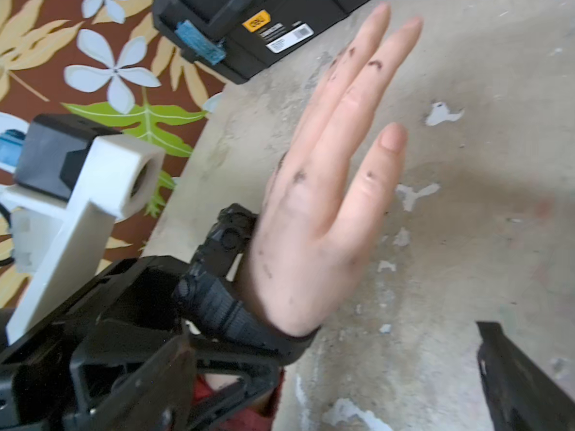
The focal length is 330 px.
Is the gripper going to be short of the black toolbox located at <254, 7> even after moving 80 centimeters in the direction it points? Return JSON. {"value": false}
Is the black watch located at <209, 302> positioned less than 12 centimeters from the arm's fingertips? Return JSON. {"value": true}
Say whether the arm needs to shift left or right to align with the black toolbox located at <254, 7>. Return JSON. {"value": "left"}
